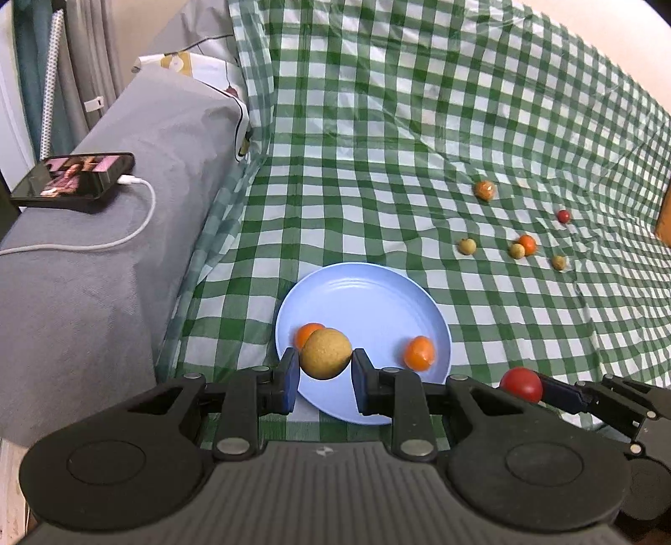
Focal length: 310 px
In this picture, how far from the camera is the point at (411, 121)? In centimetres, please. 56.2 cm.
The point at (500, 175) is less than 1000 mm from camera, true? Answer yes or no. Yes.
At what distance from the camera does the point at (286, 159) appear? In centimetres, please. 54.9 cm.
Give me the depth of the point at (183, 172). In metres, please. 0.321 m.
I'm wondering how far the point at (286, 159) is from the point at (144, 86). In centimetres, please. 29.5 cm.
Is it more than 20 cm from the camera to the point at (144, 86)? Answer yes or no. Yes.
